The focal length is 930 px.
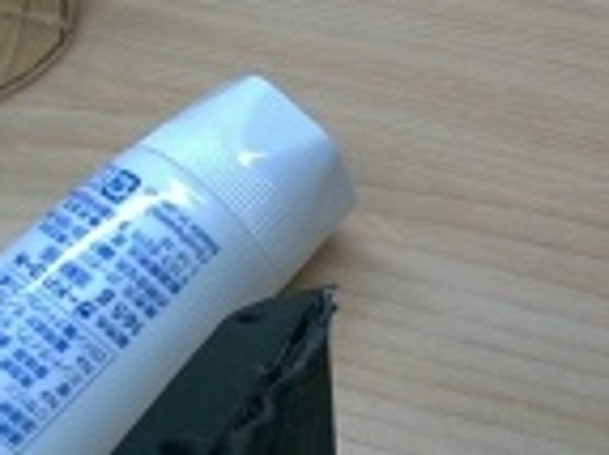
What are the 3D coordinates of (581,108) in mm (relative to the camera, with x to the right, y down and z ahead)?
(67, -29, 220)

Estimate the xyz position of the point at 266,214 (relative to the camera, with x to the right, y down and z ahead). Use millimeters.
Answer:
(-6, -2, 173)

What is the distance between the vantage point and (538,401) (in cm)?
16.8

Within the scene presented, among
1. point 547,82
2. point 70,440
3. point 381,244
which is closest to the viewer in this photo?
point 70,440

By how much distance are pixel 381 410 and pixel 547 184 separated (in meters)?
0.068

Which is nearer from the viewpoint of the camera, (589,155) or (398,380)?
(398,380)

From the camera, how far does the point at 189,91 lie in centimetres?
25.1

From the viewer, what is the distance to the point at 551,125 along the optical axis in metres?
0.218

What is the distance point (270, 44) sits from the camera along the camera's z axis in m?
0.258

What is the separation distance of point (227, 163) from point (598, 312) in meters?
0.077

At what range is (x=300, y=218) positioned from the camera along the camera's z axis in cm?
17.9

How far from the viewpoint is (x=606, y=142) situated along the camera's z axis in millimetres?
211

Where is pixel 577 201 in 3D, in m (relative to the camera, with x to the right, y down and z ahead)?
(0.060, -0.006, 0.200)

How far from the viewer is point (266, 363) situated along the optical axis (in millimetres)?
87

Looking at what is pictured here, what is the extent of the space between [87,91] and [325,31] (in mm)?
63

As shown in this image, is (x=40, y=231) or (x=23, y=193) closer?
(x=40, y=231)

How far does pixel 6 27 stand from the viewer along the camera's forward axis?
10.08 inches

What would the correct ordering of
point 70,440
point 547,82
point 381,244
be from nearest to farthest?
point 70,440, point 381,244, point 547,82

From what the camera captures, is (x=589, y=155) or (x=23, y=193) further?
(x=23, y=193)

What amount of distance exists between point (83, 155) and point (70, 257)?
7.9cm

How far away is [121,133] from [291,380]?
0.548 ft

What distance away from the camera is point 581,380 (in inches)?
6.65

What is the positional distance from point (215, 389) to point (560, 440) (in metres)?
0.099
